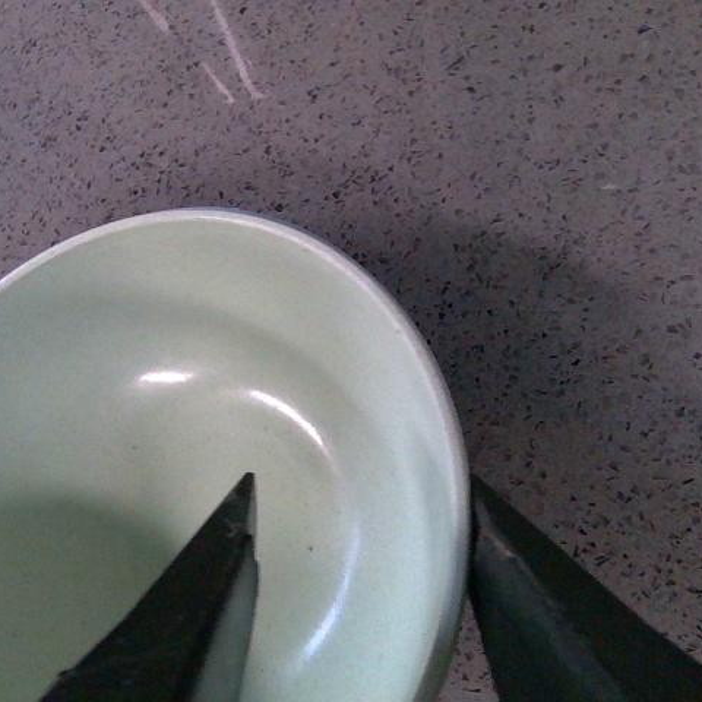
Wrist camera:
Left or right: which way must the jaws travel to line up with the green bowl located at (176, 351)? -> left
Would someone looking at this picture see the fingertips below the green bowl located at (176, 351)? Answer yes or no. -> Yes
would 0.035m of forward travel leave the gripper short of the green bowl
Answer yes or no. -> Yes
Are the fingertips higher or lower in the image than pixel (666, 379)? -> Lower
